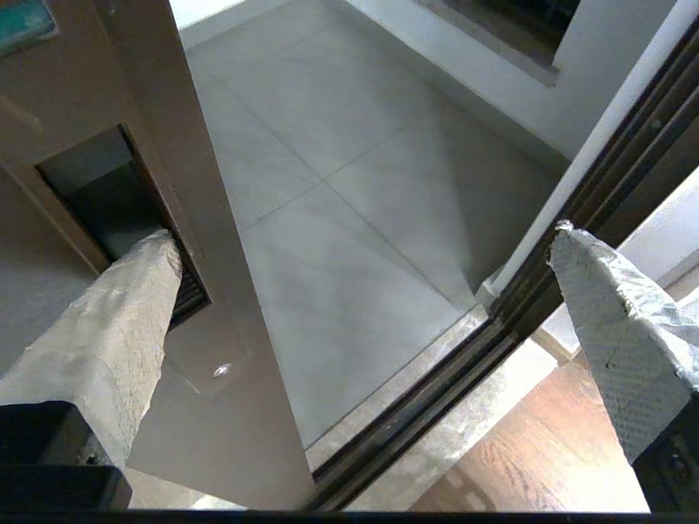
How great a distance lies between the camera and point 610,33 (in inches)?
49.94

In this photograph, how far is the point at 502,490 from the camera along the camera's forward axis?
1085mm

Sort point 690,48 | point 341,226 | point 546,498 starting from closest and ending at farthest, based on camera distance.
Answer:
point 690,48 → point 546,498 → point 341,226

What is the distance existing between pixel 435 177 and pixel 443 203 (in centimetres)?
10.6

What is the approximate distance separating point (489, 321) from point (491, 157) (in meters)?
0.612

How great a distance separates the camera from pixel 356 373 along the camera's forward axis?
49.39 inches

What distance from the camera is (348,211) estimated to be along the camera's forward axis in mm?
1520

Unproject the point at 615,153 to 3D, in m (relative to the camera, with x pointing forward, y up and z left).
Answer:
(0.764, 0.172, -0.420)

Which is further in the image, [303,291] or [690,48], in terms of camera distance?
[303,291]

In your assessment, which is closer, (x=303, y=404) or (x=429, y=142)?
(x=303, y=404)

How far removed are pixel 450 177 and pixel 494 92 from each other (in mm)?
371

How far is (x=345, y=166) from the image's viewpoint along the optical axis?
63.60 inches

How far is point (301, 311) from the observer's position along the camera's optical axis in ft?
4.410

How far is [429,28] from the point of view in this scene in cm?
174.2

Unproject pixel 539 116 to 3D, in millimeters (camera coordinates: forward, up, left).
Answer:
(1598, 484, -629)

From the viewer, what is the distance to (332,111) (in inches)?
68.70

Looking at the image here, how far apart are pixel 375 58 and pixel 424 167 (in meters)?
0.585

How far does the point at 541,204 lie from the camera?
1.533 metres

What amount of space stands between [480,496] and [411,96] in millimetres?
1358

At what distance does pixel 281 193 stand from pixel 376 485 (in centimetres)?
91.9

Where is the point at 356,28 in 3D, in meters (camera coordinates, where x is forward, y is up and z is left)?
(1.987, 0.981, -0.027)

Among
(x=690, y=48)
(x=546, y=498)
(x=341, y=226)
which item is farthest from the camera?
(x=341, y=226)
